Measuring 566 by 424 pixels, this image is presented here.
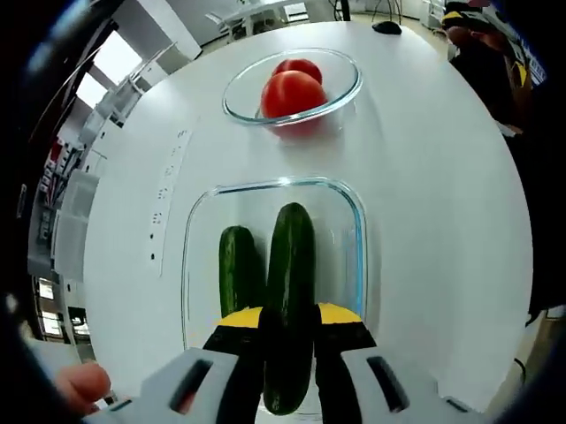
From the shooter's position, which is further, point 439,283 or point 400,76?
point 400,76

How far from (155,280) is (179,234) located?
0.292 feet

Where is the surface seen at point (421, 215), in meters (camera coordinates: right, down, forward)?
(0.131, 0.000, 0.152)

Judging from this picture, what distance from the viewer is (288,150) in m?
0.21

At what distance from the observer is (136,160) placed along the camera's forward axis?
1.104 feet

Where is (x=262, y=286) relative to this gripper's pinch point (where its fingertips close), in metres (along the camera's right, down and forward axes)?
(-0.023, 0.016, 0.038)

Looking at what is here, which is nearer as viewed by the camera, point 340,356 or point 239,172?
point 340,356

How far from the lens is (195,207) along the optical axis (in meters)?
0.23

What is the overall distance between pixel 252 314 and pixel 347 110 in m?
0.24

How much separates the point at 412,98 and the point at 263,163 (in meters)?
0.24

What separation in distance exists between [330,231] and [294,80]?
149 millimetres

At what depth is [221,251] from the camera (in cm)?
15.6

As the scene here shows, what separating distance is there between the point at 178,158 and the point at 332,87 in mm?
277

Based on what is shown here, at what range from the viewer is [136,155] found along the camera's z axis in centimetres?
34.6

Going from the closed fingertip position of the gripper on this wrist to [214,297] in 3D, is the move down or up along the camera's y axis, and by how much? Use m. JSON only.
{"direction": "down", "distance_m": 0.042}

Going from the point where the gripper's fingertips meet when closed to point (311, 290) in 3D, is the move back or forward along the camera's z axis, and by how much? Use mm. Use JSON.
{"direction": "back", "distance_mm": 21}

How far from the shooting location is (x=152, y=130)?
1.170 feet

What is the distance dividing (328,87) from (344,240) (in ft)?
0.75

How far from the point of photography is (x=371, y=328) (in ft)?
0.45

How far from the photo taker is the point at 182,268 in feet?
0.67

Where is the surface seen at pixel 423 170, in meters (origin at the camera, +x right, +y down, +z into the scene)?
(0.147, -0.048, 0.163)

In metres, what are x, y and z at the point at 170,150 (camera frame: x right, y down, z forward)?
(-0.227, -0.123, 0.288)

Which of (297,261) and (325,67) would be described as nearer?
(297,261)

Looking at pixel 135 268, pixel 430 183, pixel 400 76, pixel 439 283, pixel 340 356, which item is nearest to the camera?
pixel 340 356

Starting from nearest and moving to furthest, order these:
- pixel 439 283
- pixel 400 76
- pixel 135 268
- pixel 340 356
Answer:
pixel 340 356 → pixel 439 283 → pixel 400 76 → pixel 135 268

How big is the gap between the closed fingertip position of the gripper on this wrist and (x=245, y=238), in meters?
0.06

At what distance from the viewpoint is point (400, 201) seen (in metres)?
0.16
